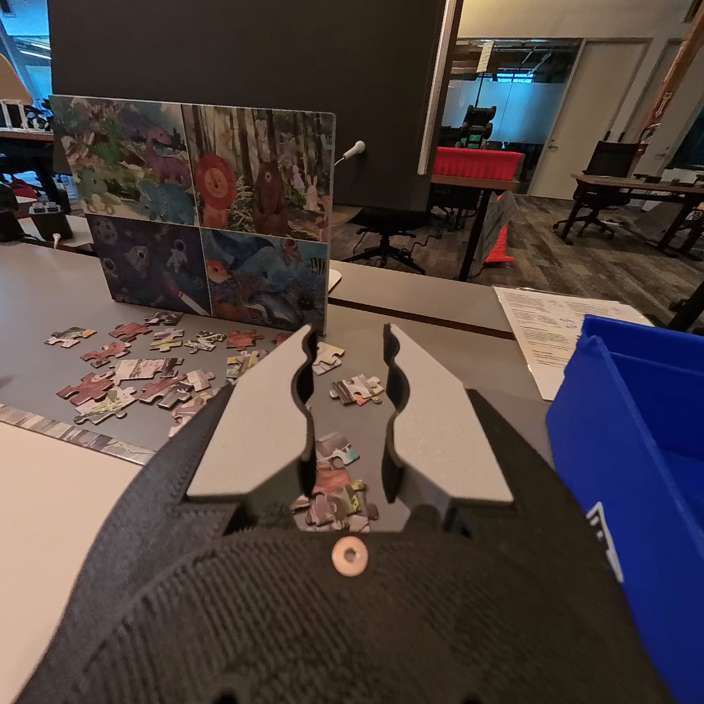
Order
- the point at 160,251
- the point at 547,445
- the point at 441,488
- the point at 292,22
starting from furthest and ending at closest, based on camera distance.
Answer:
the point at 160,251
the point at 292,22
the point at 547,445
the point at 441,488

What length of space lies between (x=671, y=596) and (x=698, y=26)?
23.128ft

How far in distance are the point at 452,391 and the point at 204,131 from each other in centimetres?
34.7

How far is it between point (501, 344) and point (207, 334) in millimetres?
364

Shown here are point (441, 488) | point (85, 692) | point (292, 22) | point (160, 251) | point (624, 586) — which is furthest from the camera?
point (160, 251)

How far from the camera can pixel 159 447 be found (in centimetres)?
22.9

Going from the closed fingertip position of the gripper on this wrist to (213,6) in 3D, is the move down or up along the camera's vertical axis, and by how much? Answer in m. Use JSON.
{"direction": "up", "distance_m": 0.337}

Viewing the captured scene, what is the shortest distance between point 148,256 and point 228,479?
0.40 meters

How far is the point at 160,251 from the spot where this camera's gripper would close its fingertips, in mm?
328

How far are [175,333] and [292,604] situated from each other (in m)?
0.37

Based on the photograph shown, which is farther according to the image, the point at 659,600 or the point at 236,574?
the point at 659,600

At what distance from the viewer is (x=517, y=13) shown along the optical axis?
170.98 inches

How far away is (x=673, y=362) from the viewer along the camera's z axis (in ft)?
0.72

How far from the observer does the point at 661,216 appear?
3.47m

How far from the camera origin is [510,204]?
1972 millimetres

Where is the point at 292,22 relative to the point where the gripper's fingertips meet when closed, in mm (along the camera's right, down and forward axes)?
(-58, -309, 137)

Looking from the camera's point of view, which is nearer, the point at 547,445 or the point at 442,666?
the point at 442,666

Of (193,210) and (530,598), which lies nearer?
(530,598)

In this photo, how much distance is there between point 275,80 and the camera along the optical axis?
11.98 inches

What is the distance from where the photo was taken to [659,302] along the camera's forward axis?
2.21 metres

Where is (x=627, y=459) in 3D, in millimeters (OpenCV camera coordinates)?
(135, 53, 145)

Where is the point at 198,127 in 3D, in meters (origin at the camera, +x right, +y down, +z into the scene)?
(-0.149, -0.218, 0.287)

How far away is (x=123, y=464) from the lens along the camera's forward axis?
0.707ft

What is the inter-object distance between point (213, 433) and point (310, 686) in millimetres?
54

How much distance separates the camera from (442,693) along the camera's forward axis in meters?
0.04

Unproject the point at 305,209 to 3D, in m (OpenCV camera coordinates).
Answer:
(-0.047, -0.145, 0.301)

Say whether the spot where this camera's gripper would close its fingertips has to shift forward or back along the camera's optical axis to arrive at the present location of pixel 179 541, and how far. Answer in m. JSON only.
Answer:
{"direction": "back", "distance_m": 0.097}
